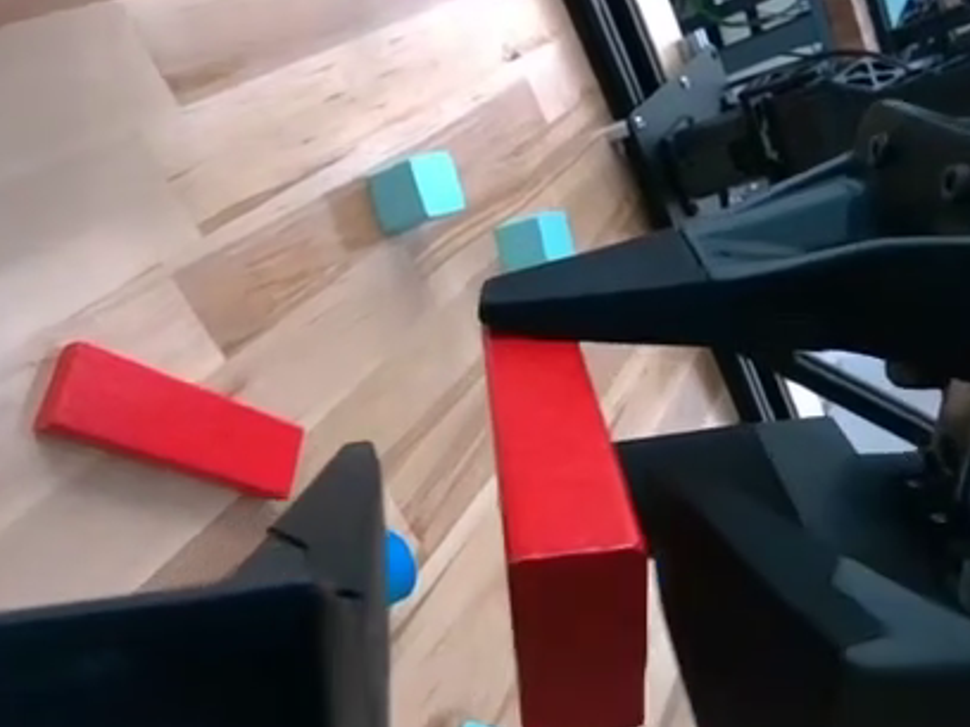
First claim: the red block located at (115, 405) is not nearer the camera than the blue block located at (533, 238). Second claim: the blue block located at (533, 238) is not nearer the camera than the red block located at (115, 405). Which is mistaken, the second claim or the first claim?

the first claim

Tap the teal cube located at (417, 188) on its left side, camera view. Does the teal cube located at (417, 188) end up farther or closer, relative to the red block located at (115, 405)?

farther

To make the red block located at (115, 405) bump the blue block located at (533, 238) by a sideways shove, should the shove go rightward or leftward, as the camera sees it?

rightward

